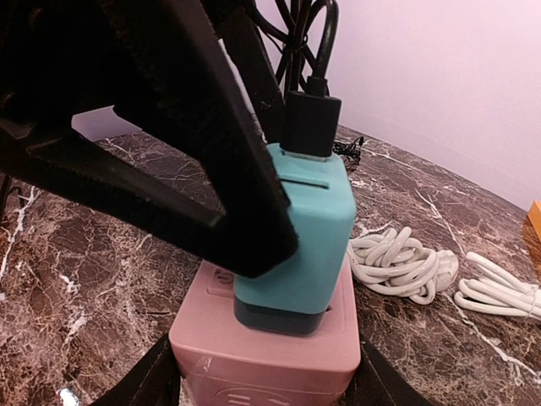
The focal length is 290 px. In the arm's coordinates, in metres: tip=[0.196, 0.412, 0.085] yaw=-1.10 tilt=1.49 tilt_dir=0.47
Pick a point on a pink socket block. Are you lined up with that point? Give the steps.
Pink socket block: at (270, 347)
Where the gripper would land if lowered straight down: (263, 351)
Offset right in the picture ≈ 0.001 m
Offset up in the picture ≈ -0.009 m
Picture right, in the arm's axes = (cos(yaw), sin(yaw)) = (cos(-1.10), sin(-1.10)) = (0.454, -0.891)
Picture up, in the arm's axes = (-sin(yaw), cos(yaw)) = (0.891, 0.454)
Move = offset right * picture right + offset up * picture up = 0.001 * (0.454, -0.891) + (-0.009) * (0.891, 0.454) = (-0.008, -0.005) m
Target = tip + move = (0.196, 0.412) + (-0.008, -0.005) = (0.188, 0.407) m
Distance to move = sqrt((-0.008)^2 + (-0.005)^2) = 0.009 m
Lined up (within 0.02 m)? 0.009 < 0.02, so yes
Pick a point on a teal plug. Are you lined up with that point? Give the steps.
Teal plug: at (318, 238)
Where the gripper would land if lowered straight down: (263, 351)
Offset right in the picture ≈ 0.009 m
Offset up in the picture ≈ -0.005 m, after correcting for the viewing angle (in raw pixels, the point is above the landing spot)
Picture right, in the arm's axes = (cos(yaw), sin(yaw)) = (cos(-1.10), sin(-1.10)) = (0.454, -0.891)
Picture up, in the arm's axes = (-sin(yaw), cos(yaw)) = (0.891, 0.454)
Move = offset right * picture right + offset up * picture up = 0.009 * (0.454, -0.891) + (-0.005) * (0.891, 0.454) = (0.000, -0.010) m
Target = tip + move = (0.196, 0.412) + (0.000, -0.010) = (0.196, 0.402) m
Distance to move = sqrt(0.000^2 + (-0.010)^2) = 0.010 m
Lined up (within 0.02 m)? 0.010 < 0.02, so yes
